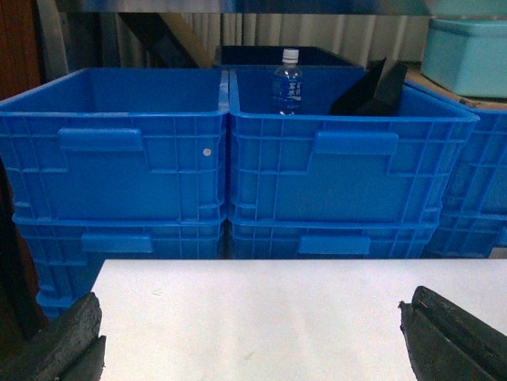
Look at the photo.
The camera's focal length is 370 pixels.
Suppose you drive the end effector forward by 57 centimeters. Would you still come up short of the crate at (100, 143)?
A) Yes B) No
B)
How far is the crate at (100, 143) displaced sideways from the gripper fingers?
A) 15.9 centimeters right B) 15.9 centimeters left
B)
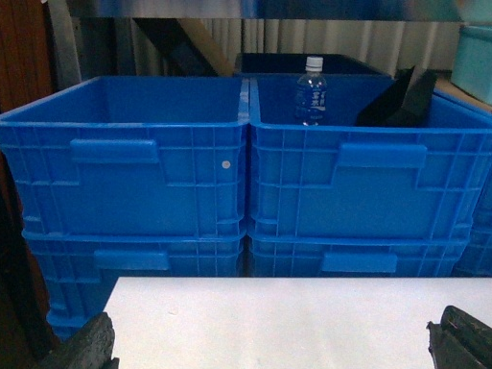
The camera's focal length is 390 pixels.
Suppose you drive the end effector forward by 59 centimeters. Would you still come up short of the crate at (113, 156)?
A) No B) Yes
A)
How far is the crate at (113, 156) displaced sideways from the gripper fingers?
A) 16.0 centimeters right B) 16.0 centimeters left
B)
